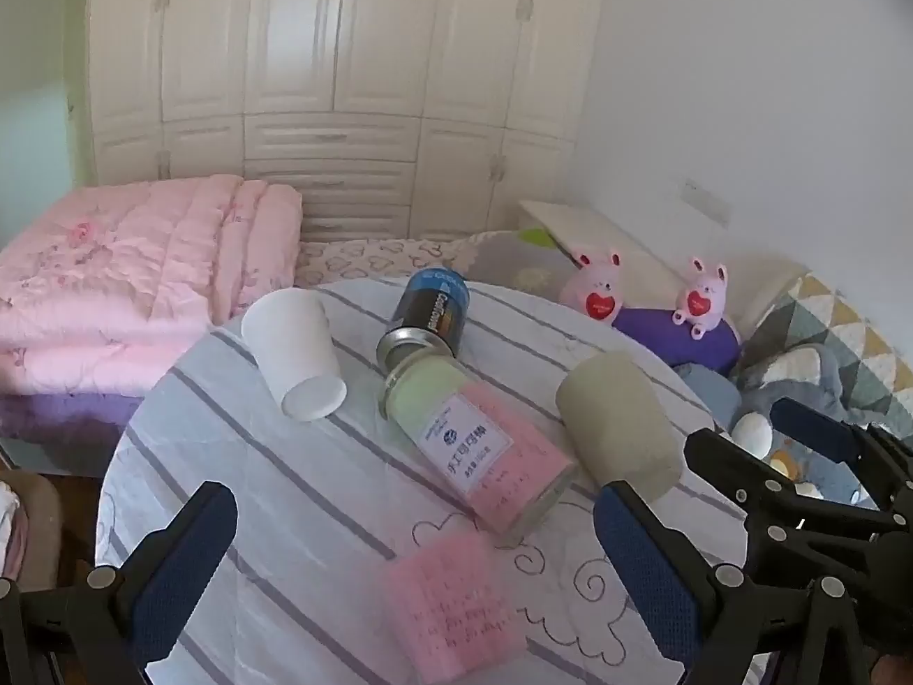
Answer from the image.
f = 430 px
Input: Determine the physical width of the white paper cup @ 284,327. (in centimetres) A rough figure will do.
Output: Approximately 6 centimetres.
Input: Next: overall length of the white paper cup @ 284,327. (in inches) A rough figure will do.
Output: It's 4 inches long.
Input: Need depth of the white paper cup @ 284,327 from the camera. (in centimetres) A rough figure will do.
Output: Somewhere near 31 centimetres.
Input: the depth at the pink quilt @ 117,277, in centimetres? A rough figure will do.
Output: Roughly 74 centimetres from the viewpoint.
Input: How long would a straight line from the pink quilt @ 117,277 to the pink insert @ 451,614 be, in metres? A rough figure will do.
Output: Just about 0.91 metres.
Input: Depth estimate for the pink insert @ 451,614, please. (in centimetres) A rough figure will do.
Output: 17 centimetres or so.
